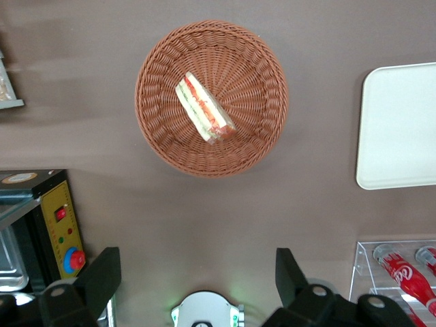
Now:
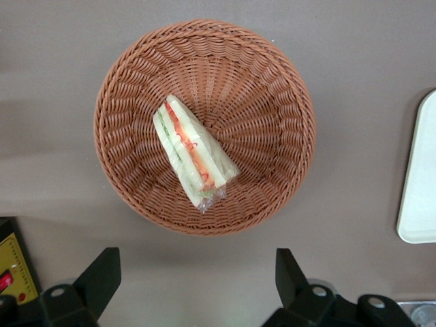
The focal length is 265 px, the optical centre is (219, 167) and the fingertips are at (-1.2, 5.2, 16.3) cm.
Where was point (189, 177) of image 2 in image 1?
[202, 122]
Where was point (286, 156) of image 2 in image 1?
[269, 117]
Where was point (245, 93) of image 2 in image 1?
[240, 72]
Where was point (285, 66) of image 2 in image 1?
[266, 50]
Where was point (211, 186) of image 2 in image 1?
[216, 127]
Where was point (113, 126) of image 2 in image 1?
[147, 94]
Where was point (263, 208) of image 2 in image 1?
[253, 155]
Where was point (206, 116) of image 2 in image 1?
[213, 87]
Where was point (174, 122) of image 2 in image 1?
[191, 89]
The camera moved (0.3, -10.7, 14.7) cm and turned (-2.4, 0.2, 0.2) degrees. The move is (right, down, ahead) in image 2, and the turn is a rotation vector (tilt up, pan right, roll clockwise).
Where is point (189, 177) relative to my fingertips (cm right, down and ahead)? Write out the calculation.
Match in image 1: (202, 122)
Lens distortion: small
Corrected for the turn = (202, 122) rotated by (2.4, -0.2, -0.2) degrees = (201, 111)
Shift in y = 111 - 177 = -66 px
Pixels from centre = 111 - 167 = -56 px
Depth = (focal length · move down - pixels from centre · move ahead) / shift = (265 · (-10.7) - (-56) · 14.7) / (-66) = (-2835.5 - (-823.2)) / (-66) = -2012.3 / (-66) = 30.5 cm
Right of the camera = (x - centre x) · depth / focal length = (189 - 219) · 30.5 / 265 = -3.5 cm
Down from the camera = (y - centre y) · depth / focal length = (177 - 167) · 30.5 / 265 = 1.2 cm
From the fingertips = (right, down, depth) - fingertips = (-3.5, 1.2, 30.5) - (-1.2, 5.2, 16.3) = (-2.3, -4.0, 14.2) cm
If I closed now, would that point be between the fingertips? no
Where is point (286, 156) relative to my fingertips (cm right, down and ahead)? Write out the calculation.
Match in image 1: (269, 117)
Lens distortion: small
Corrected for the turn = (269, 117) rotated by (2.4, -0.2, -0.2) degrees = (268, 105)
Shift in y = 105 - 156 = -51 px
Pixels from centre = 105 - 167 = -62 px
Depth = (focal length · move down - pixels from centre · move ahead) / shift = (265 · (-10.7) - (-62) · 14.7) / (-51) = (-2835.5 - (-911.4)) / (-51) = -1924.1 / (-51) = 37.7 cm
Right of the camera = (x - centre x) · depth / focal length = (286 - 219) · 37.7 / 265 = 9.5 cm
Down from the camera = (y - centre y) · depth / focal length = (156 - 167) · 37.7 / 265 = -1.6 cm
From the fingertips = (right, down, depth) - fingertips = (9.5, -1.6, 37.7) - (-1.2, 5.2, 16.3) = (10.7, -6.8, 21.4) cm
If I closed now, would that point be between the fingertips? no
